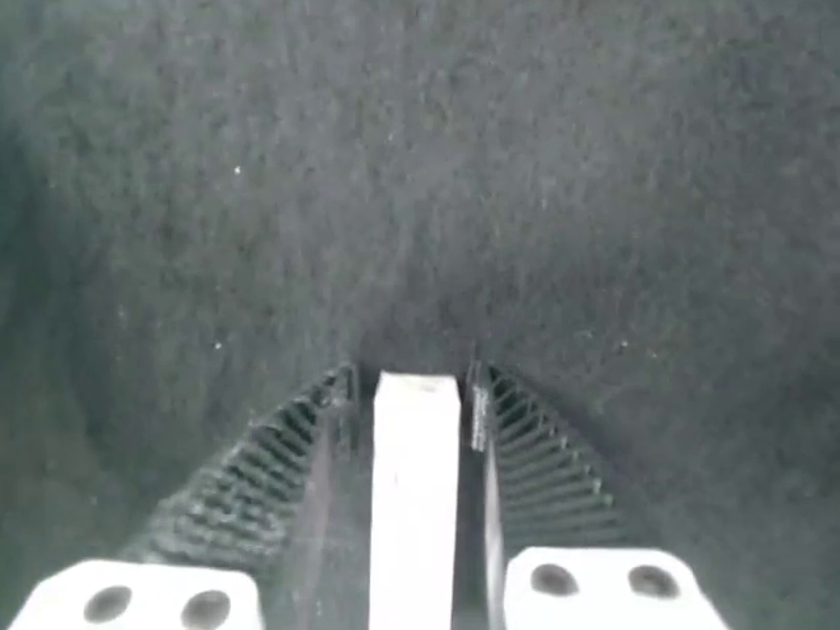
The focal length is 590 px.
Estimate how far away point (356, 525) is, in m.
0.135
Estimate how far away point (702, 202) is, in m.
0.118
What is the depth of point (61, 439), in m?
0.144
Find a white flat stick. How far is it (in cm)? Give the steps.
Location: (415, 499)
Opposite edges: (372, 500), (457, 502)
Size in pixels = sqrt((457 - 372)^2 + (502 - 500)^2) = 85 px
True size: about 1.7 cm
Distance from the camera = focal length * true size / size in pixels = 590 * 1.7 / 85 = 11.8 cm
